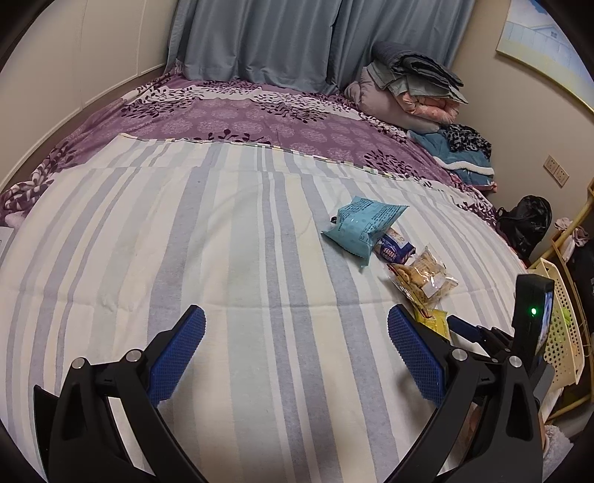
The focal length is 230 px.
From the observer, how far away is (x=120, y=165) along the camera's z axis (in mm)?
362

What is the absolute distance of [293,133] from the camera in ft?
2.269

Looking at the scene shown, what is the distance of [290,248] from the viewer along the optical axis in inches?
10.58

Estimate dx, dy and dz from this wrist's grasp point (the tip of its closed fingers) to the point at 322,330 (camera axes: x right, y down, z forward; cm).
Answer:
(2.7, 4.8, 7.7)

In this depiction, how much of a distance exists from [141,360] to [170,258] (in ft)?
0.579

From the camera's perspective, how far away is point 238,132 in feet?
1.986

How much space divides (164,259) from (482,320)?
45.0 cm

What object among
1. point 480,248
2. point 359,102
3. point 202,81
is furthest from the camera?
point 359,102

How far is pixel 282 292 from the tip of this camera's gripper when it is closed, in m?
0.097

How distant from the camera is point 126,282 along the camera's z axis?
183 millimetres

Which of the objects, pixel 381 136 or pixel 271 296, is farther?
pixel 381 136

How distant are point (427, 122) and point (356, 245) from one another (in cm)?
132.9

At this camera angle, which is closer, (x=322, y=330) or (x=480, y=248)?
(x=322, y=330)

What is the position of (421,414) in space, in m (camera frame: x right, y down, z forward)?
(0.130, 0.175, 0.158)

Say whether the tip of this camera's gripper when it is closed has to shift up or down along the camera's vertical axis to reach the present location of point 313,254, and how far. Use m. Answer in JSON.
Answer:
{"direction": "up", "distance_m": 0.022}

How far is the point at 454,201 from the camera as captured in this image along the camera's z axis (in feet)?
2.397

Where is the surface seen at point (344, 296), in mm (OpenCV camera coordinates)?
(53, 57, 238)

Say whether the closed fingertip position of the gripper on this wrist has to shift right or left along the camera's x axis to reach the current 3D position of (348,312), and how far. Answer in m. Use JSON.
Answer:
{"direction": "right", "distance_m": 0.056}

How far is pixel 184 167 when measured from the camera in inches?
13.68

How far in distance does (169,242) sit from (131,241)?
0.051 m

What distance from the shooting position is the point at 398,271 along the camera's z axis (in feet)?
0.797

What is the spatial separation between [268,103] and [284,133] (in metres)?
0.326

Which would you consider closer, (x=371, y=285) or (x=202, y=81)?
(x=371, y=285)

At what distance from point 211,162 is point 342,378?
1.484 ft

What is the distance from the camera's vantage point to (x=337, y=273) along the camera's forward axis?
0.257 meters

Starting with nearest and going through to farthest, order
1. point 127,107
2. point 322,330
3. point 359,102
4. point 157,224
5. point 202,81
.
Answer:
point 322,330, point 157,224, point 127,107, point 202,81, point 359,102

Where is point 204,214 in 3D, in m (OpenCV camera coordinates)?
(-0.115, -0.037, 0.275)
